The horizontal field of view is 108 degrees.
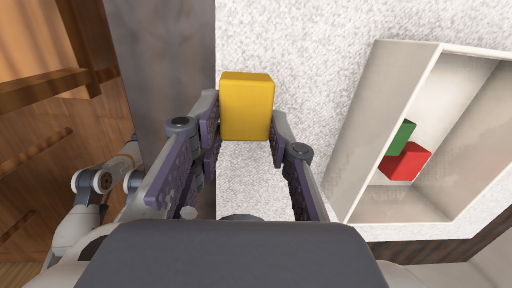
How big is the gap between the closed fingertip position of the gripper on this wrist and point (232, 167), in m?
0.144

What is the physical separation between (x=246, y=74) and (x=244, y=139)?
1.79 inches

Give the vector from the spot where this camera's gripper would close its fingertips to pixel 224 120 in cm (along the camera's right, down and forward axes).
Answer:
(-1.3, -0.6, -0.6)

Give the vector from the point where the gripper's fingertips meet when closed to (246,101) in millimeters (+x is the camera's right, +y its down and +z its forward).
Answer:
(2, -18, -12)

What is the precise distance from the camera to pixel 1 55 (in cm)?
40.0

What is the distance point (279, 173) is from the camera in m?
0.282

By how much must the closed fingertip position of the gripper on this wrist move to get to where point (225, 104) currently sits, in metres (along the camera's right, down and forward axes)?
(-0.011, -0.016, -0.012)

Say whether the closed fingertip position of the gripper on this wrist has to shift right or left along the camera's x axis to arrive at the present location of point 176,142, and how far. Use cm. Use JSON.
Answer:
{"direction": "left", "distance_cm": 2.5}

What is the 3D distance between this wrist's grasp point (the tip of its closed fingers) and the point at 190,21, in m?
0.130

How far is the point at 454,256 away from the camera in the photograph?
50.5cm

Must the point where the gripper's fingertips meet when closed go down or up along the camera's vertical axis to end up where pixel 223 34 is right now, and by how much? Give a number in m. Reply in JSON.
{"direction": "up", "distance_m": 0.097}

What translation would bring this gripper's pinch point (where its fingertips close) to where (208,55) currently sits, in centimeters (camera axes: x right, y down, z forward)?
(-4.2, -8.3, 6.4)

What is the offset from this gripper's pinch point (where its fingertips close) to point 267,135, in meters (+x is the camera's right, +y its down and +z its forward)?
(0.017, 0.003, 0.003)

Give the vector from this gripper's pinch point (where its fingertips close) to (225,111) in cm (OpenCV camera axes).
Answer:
(-1.2, -1.2, -1.0)

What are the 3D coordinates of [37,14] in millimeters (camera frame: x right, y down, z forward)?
(-434, -258, 371)

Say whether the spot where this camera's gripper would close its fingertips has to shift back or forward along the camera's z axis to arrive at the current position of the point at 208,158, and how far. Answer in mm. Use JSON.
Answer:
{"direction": "back", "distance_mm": 22}

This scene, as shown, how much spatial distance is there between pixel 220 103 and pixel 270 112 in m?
0.034

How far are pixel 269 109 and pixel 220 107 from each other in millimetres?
32

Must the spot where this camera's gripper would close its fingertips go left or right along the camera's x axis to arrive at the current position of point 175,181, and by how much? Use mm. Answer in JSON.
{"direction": "left", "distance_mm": 22}

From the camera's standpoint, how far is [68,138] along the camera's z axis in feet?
3.316
